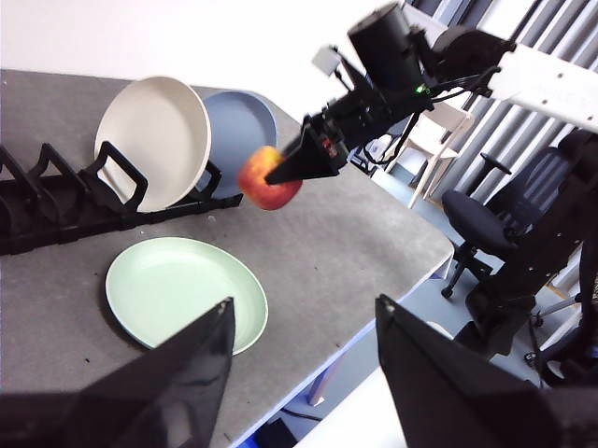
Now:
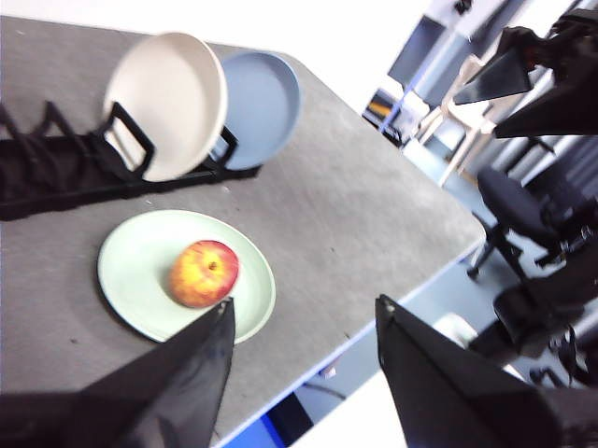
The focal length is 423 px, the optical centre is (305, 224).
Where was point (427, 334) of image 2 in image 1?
on the gripper
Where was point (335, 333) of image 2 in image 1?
[326, 344]
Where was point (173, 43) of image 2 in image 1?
[157, 86]
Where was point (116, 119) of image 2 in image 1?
[108, 158]
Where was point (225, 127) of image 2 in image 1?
[209, 160]
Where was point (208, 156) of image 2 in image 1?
[194, 188]
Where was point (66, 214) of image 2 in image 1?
[67, 246]
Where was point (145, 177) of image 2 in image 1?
[138, 209]
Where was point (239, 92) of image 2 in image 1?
[220, 129]
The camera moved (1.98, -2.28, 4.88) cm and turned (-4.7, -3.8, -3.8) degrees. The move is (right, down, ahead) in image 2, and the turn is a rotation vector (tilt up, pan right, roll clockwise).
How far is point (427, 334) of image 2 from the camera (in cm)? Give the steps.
Match in image 1: it moves with the camera, so can't triangulate
Estimated depth ≈ 10.2 cm
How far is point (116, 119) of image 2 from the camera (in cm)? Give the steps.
Match in image 1: (108, 158)
Lens distortion: small
Without the rotation = (108, 158) rotated by (4.7, 3.8, 3.8) degrees = (144, 112)
Parallax in x = 144 - 116 = 28 px
Pixels from centre = 144 - 305 = -161 px
Depth = (focal length × move right - pixels from centre × move ahead) / parallax = (423 × 1.98 - (-161) × 4.88) / 28 = (837.54 - (-785.68)) / 28 = 1623.22 / 28 = 58.0 cm
